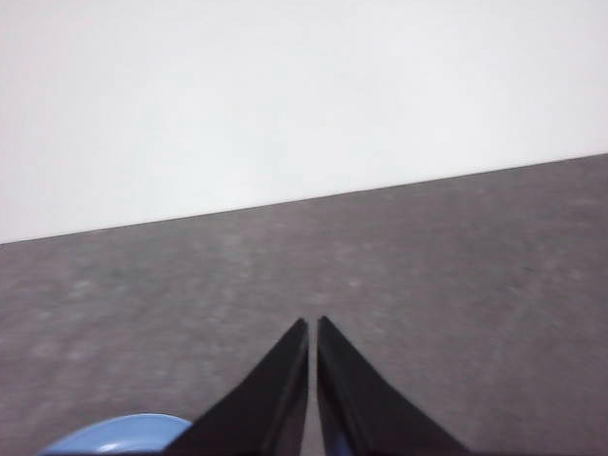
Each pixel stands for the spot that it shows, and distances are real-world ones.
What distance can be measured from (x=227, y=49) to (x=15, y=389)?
1.709 feet

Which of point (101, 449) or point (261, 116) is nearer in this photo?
point (101, 449)

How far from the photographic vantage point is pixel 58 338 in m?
0.539

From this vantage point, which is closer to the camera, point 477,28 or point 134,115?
point 477,28

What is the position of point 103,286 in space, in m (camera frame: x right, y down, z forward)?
(-0.286, 0.084, 0.638)

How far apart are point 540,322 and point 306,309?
229 millimetres

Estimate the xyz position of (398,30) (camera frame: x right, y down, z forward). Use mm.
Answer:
(136, -284, 633)

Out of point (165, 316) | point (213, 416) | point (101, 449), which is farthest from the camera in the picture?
point (165, 316)

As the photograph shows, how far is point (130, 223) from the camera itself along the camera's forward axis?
834 mm

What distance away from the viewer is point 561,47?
619mm

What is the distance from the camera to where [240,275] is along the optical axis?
1.919ft

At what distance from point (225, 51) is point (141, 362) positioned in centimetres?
46.2

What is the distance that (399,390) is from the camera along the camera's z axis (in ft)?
1.197

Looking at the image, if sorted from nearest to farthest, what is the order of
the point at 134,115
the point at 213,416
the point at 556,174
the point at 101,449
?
the point at 213,416 < the point at 101,449 < the point at 556,174 < the point at 134,115

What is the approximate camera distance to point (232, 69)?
0.684m

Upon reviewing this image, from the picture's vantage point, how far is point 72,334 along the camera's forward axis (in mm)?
542

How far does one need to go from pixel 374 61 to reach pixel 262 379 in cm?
64.3

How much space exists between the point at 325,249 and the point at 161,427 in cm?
31.3

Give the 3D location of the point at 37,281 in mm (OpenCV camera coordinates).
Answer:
(-416, 84, 698)

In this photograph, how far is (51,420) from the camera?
1.369 feet

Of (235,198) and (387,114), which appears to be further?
(235,198)

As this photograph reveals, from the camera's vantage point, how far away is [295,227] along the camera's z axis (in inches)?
27.01

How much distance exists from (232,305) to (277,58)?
38.0cm
